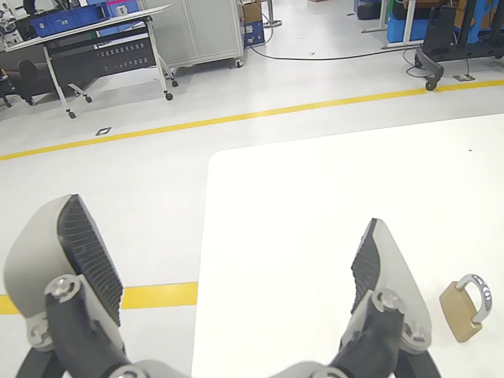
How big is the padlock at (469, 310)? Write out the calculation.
Real size ≈ 4.4 cm
Edge pixels: (455, 281), (480, 330)
Apparent size = sqrt((480 - 455)^2 + (330 - 281)^2) = 55 px
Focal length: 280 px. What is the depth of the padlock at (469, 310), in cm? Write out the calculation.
Depth = focal length * real size / apparent size = 280 * 4.4 / 55 = 22.4 cm
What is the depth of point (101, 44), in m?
2.577
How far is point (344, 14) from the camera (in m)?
4.317
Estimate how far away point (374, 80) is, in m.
2.379
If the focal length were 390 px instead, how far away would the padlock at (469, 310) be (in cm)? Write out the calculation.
Depth = focal length * real size / apparent size = 390 * 4.4 / 55 = 31.2 cm
